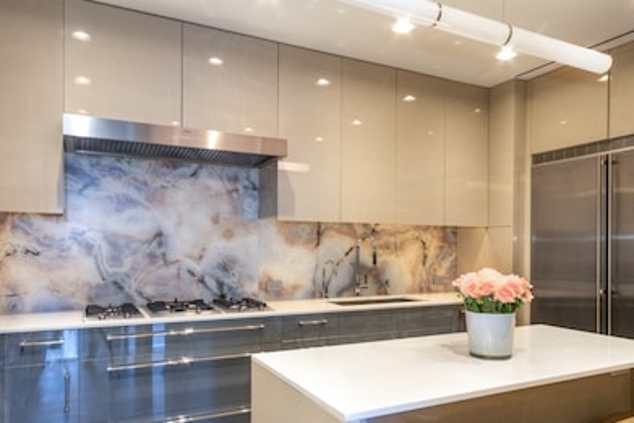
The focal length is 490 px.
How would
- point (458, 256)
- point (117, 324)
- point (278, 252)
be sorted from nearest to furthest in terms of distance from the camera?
point (117, 324) < point (278, 252) < point (458, 256)

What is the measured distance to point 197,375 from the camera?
2.76 meters

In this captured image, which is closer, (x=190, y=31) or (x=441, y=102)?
(x=190, y=31)

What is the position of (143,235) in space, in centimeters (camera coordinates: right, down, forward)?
(-113, 17, 322)

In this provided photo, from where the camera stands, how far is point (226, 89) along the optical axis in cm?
316

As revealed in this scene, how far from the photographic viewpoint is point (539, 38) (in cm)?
219

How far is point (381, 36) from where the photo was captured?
321 cm

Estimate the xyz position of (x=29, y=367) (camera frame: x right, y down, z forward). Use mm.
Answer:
(-1413, 775, 2405)

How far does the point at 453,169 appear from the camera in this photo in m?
4.00

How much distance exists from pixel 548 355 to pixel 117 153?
8.79 feet

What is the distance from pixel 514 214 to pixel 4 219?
357 centimetres

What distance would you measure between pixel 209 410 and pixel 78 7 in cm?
239

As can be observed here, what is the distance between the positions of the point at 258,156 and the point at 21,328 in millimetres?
1640

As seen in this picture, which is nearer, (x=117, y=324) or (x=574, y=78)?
(x=117, y=324)

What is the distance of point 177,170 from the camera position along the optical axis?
3.34 m

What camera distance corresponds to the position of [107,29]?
113 inches

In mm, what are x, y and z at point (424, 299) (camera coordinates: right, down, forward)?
(874, 717, 3866)

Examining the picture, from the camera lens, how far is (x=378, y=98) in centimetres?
370

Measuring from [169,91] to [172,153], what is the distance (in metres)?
0.38

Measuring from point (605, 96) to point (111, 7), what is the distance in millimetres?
3182

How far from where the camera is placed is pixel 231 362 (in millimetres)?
2849

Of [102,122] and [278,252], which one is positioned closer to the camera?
[102,122]

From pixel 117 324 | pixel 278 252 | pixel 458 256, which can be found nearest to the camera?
pixel 117 324
